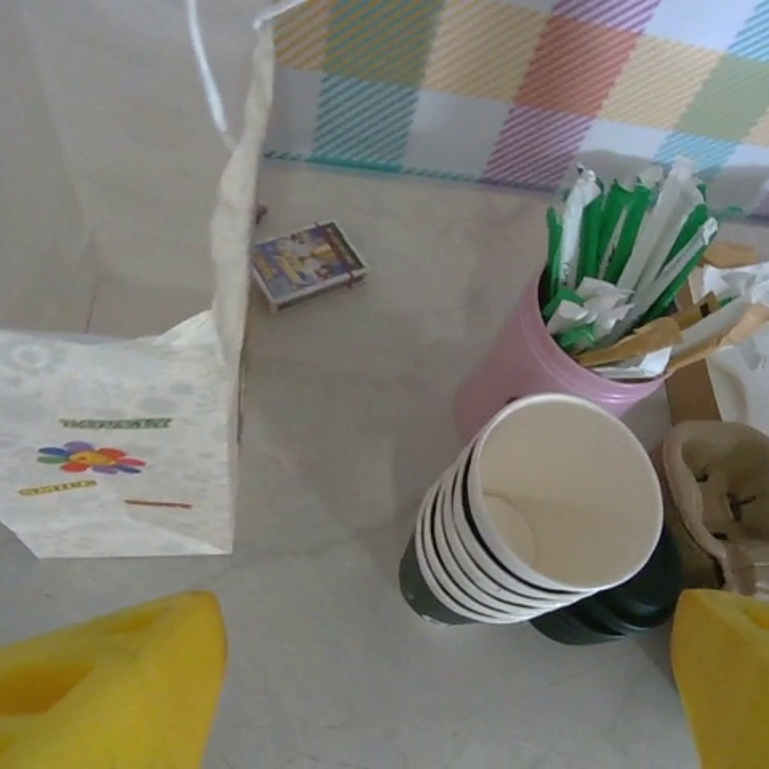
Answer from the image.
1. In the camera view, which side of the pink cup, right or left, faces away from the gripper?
right
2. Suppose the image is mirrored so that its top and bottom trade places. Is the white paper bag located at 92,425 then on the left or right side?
left
